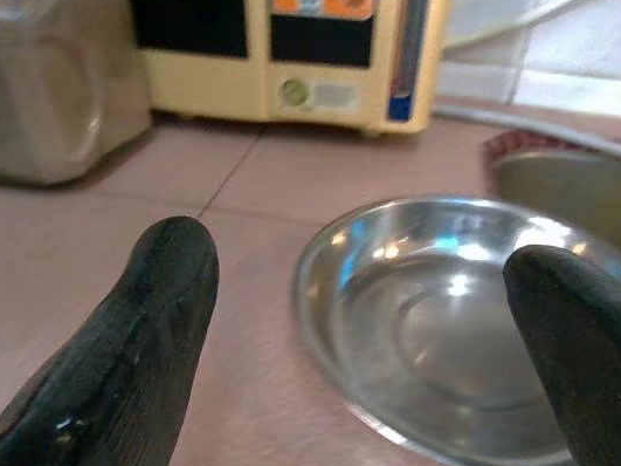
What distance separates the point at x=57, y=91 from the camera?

About 0.272 m.

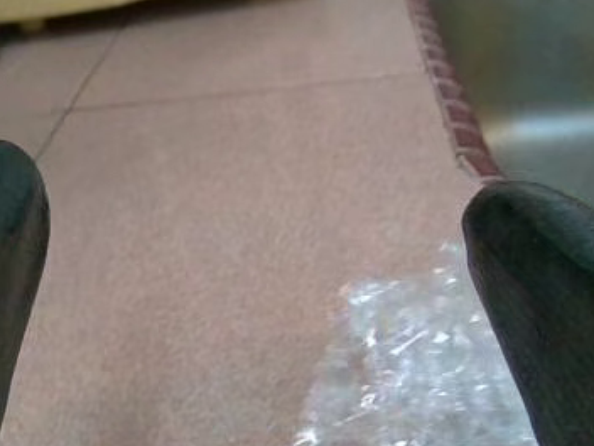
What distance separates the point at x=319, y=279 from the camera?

About 0.219 m.

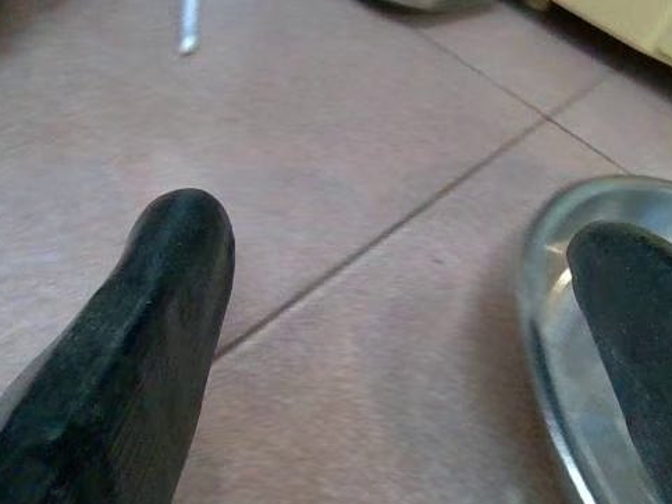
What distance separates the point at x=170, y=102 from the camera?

About 0.187 m.

